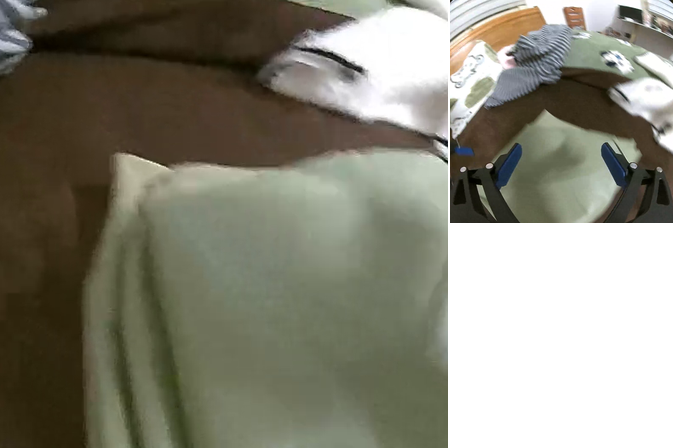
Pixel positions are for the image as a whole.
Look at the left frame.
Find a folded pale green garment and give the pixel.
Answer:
(322, 403)

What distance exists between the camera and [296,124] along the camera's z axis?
1.491 ft

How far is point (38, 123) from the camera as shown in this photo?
1.195 feet

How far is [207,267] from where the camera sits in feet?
0.76

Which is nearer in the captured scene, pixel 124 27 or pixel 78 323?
pixel 78 323

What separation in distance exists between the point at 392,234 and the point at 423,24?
1.063 feet

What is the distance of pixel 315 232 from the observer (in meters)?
0.25

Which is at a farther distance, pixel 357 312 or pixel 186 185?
pixel 186 185

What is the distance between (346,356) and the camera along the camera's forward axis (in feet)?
0.72

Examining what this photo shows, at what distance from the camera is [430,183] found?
29.1cm

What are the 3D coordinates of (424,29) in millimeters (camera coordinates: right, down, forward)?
(192, -208, 477)

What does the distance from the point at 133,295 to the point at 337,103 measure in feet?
1.07

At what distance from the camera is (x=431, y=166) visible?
0.31 m

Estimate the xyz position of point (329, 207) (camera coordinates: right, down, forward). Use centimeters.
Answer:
(5.4, -0.9, 26.4)

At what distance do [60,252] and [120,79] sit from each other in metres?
0.20

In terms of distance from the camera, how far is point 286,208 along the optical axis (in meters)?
0.26

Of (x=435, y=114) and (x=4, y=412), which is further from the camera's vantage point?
(x=435, y=114)
